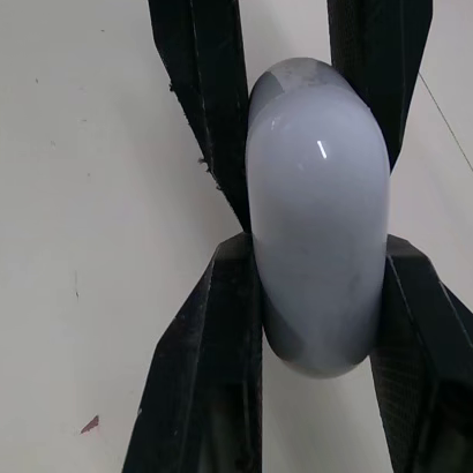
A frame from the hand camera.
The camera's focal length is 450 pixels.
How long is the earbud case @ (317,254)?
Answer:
~5 cm
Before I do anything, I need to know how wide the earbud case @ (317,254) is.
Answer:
~2 cm
